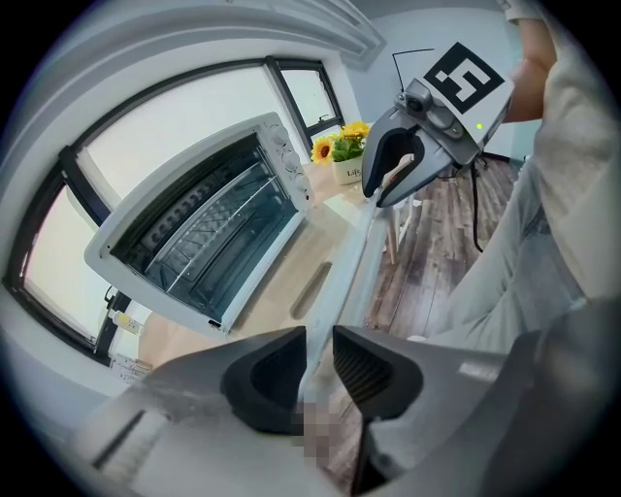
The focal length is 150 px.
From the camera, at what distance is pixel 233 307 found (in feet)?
0.812

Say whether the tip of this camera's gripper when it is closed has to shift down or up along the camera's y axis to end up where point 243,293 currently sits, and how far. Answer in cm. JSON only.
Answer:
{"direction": "down", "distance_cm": 2.6}

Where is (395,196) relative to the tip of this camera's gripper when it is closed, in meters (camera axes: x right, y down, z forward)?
(0.087, -0.119, 0.043)

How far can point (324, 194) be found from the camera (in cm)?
45.5

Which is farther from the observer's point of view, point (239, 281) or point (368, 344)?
point (239, 281)

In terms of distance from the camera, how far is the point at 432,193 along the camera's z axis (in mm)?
1241

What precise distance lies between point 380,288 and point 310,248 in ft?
2.562

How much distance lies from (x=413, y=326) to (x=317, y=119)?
6.725ft

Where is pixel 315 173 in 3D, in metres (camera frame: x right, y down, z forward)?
(0.009, -0.367, 0.626)

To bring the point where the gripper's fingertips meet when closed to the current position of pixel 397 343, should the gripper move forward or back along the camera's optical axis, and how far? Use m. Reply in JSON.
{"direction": "back", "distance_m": 0.044}

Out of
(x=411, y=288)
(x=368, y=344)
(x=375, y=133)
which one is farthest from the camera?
(x=411, y=288)

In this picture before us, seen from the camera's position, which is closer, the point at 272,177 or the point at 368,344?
the point at 368,344

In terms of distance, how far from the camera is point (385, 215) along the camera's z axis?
18.2cm

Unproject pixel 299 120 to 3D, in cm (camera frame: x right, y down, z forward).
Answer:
(-13.6, -124.3, 110.2)

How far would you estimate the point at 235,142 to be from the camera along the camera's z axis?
205mm

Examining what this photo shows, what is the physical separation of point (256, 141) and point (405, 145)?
0.273 meters

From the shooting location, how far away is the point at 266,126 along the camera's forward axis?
0.237 meters

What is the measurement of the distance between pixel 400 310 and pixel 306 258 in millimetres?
777

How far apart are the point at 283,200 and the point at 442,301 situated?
3.258 ft

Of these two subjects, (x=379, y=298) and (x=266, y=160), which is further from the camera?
(x=379, y=298)

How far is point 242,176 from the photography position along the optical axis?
257 millimetres

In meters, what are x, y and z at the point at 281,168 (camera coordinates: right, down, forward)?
(-0.072, -0.189, 0.298)

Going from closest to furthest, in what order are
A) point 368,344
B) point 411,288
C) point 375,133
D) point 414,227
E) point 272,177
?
point 368,344 → point 375,133 → point 272,177 → point 411,288 → point 414,227

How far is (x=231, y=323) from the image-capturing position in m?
0.242

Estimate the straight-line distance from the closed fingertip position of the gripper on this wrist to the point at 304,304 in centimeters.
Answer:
13.4

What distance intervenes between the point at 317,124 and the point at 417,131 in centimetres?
171.4

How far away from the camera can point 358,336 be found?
3.26 inches
